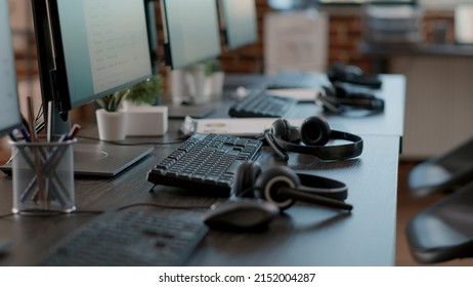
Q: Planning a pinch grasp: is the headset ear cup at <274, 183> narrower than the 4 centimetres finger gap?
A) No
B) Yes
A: A
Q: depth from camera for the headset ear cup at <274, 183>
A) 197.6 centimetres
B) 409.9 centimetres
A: A
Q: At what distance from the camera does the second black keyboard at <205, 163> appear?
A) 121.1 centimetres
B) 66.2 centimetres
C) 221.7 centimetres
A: C
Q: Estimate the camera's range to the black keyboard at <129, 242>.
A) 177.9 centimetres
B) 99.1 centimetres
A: A
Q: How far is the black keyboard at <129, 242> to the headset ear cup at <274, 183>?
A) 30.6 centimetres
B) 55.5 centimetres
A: A
